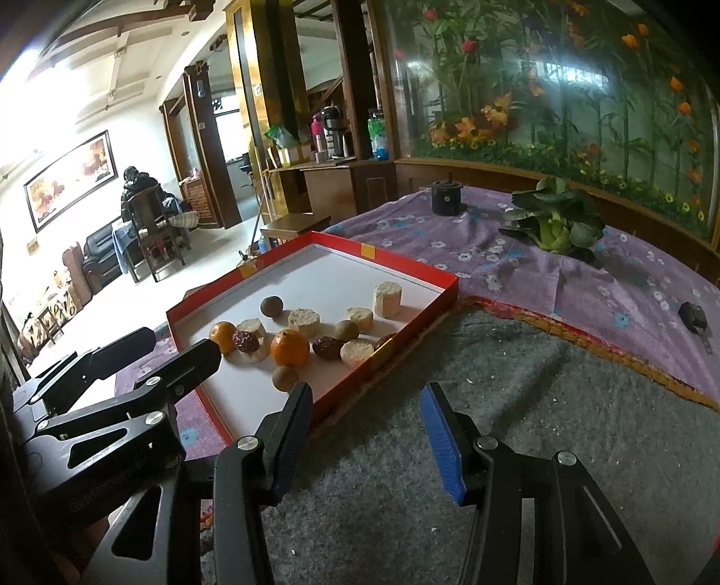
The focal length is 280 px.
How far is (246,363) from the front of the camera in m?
0.25

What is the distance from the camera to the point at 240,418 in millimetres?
203

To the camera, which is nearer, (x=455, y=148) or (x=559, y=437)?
(x=559, y=437)

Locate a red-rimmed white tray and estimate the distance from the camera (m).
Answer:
(423,315), 0.242 m

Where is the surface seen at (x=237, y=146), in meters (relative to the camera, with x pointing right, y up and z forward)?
(-1.998, 2.756, 3.456)

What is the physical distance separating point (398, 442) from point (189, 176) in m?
4.90

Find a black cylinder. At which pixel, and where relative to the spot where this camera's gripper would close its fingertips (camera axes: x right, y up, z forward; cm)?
(446, 198), offset (16.0, 27.2, 35.3)

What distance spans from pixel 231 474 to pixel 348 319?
0.21 metres

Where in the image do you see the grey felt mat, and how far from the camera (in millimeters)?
[517, 405], 177 millimeters

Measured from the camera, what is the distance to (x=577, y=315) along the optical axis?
9.48 inches

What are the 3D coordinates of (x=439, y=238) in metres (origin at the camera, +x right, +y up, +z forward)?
(0.124, 0.132, 0.423)

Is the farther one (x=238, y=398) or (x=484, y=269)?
(x=484, y=269)

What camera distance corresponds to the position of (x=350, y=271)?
14.25 inches

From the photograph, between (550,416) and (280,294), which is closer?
(550,416)

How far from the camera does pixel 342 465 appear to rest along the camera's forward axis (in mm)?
163

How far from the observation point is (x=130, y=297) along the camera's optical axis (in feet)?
7.35

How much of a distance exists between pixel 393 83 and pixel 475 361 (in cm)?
157.9

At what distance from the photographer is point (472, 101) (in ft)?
3.06

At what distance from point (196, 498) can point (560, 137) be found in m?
1.48

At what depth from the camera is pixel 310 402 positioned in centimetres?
11.2

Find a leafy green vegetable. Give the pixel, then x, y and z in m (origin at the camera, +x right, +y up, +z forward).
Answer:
[555,224], at (0.284, 0.141, 0.319)
